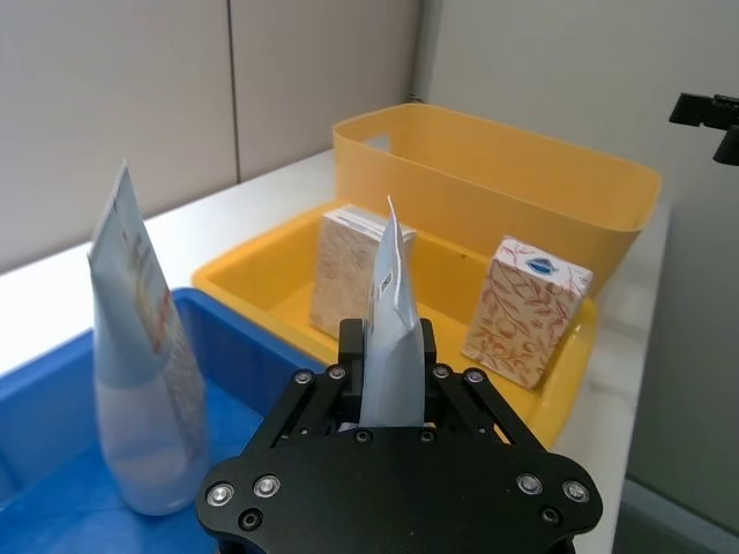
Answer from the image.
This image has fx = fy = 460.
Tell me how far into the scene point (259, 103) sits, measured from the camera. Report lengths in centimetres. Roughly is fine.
About 59 cm
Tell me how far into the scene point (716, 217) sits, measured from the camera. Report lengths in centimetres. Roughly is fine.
About 66 cm
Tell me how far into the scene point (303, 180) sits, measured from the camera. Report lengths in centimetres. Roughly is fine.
About 63 cm
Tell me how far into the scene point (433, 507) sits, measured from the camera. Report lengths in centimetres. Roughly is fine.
About 10 cm
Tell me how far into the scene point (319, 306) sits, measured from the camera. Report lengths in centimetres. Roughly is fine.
About 37 cm
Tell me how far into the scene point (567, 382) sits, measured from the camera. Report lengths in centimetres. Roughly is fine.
About 27 cm
